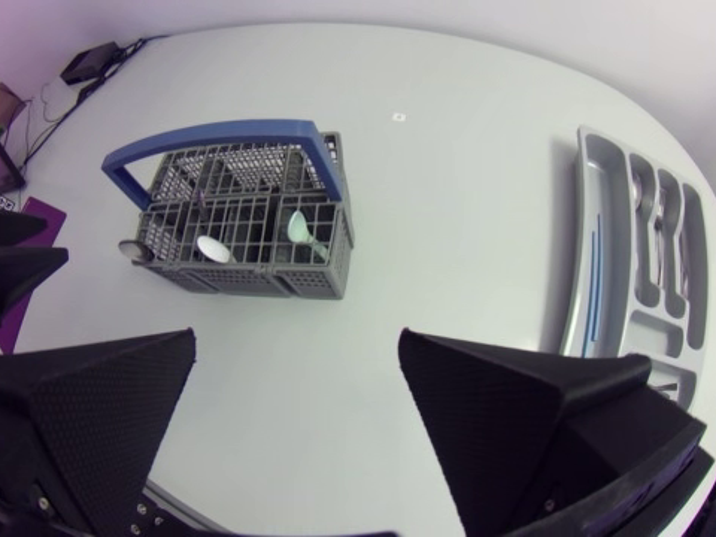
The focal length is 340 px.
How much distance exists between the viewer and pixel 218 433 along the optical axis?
34.9 cm

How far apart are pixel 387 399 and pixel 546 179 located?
36.2 cm

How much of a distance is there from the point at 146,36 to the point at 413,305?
1.024 meters

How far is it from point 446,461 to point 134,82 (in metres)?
0.928

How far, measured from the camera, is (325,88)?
1.679ft

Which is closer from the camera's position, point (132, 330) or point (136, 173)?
point (132, 330)

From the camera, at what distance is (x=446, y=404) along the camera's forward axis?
0.262 feet

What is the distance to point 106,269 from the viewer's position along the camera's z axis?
43.9 centimetres

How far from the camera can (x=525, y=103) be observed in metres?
0.470

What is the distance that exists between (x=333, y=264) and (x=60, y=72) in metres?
1.476

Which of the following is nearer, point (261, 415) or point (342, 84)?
point (261, 415)

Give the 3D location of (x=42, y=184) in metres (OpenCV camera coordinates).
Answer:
(-0.762, -0.203, 0.543)

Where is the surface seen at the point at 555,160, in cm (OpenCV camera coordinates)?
(30.4, -15.4, 43.1)

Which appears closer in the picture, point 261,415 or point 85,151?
point 261,415

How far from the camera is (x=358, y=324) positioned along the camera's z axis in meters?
0.383

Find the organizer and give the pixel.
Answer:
(583, 254)

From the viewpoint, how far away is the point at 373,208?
1.408 feet

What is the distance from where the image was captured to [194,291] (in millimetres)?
405
